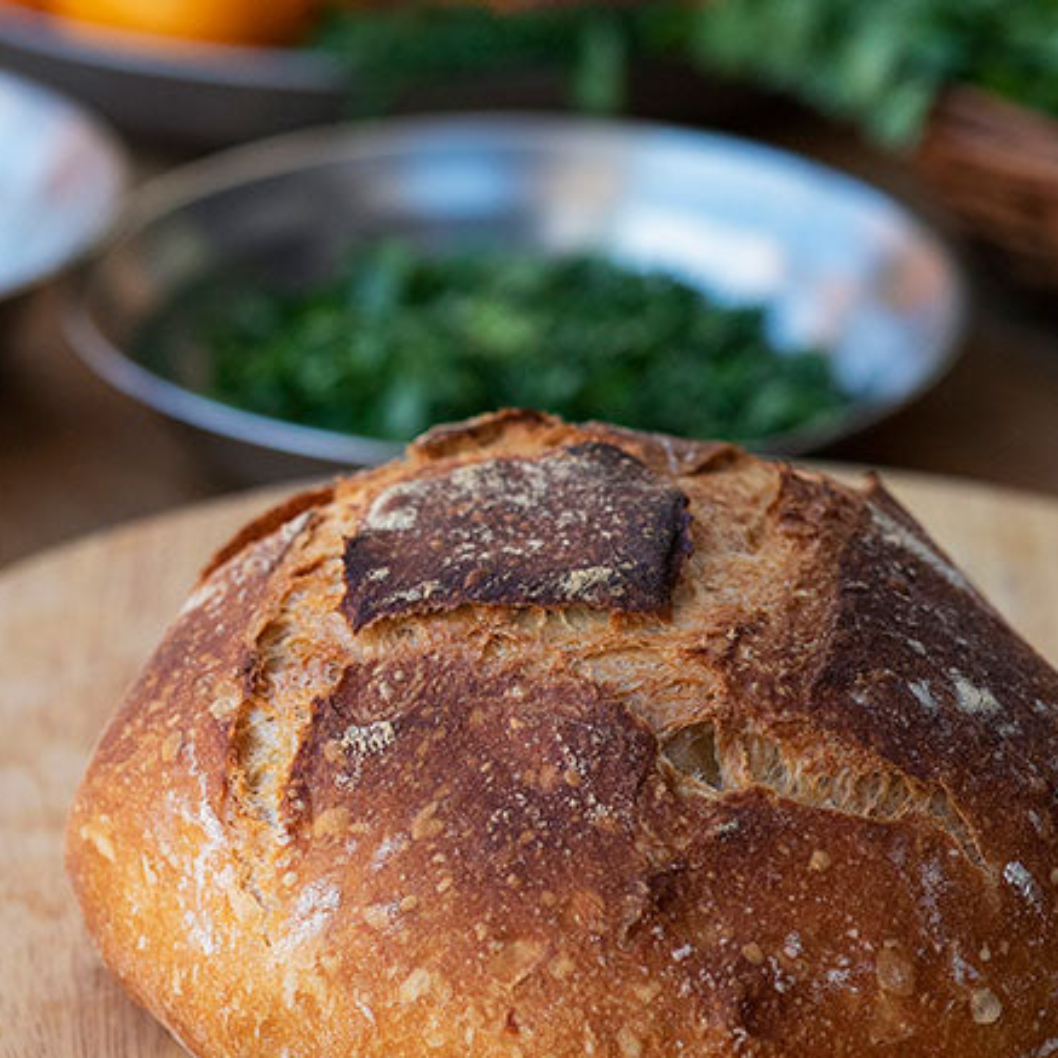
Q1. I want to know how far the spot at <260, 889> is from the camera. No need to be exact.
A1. 598 mm

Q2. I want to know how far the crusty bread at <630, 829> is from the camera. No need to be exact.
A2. 585 mm

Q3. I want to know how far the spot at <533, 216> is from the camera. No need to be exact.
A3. 955 mm

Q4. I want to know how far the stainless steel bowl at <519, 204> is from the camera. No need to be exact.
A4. 956 mm

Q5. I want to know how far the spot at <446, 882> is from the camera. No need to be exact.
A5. 586 mm

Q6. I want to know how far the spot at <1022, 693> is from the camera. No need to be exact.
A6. 610 mm

